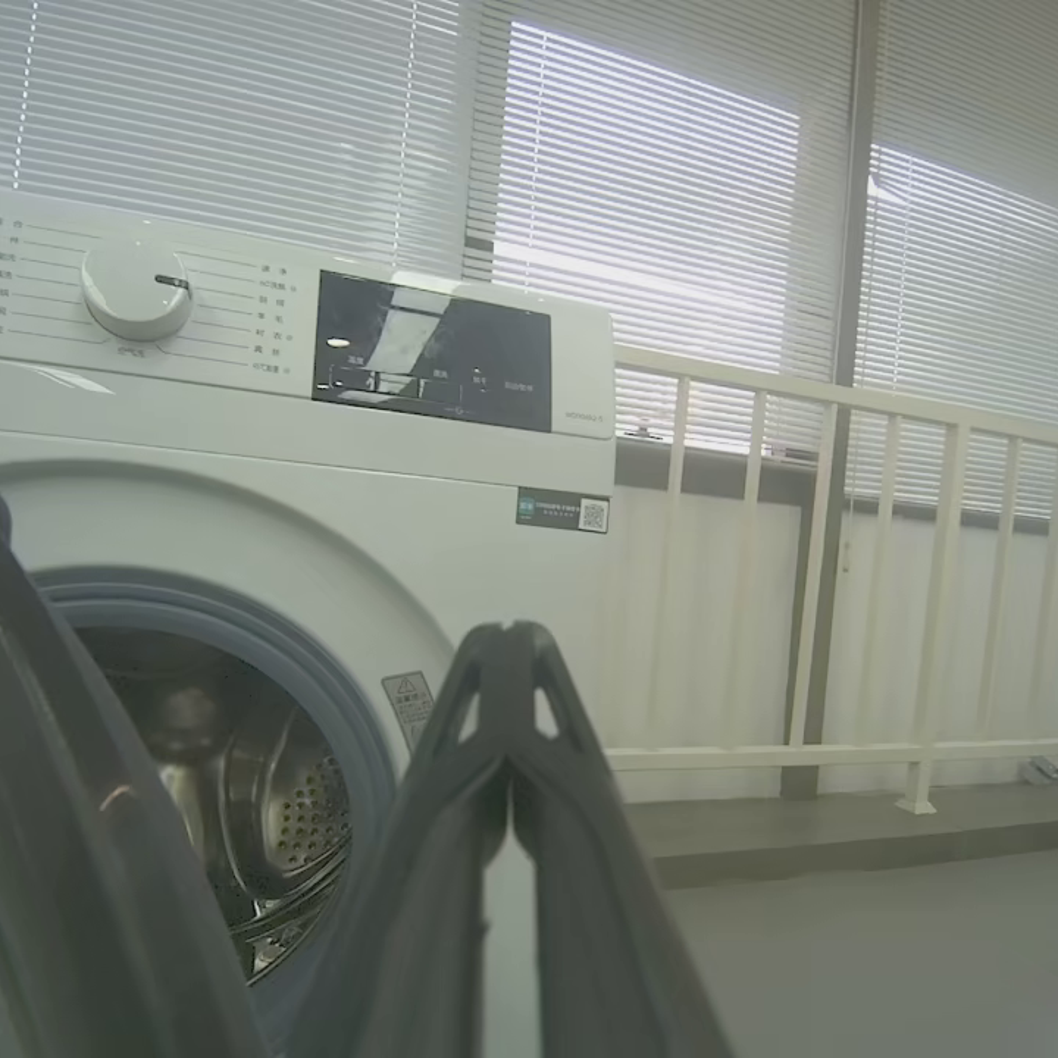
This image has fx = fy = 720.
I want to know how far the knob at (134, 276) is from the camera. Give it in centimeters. 37.0 centimeters.
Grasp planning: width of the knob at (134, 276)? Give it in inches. 2.1 inches.
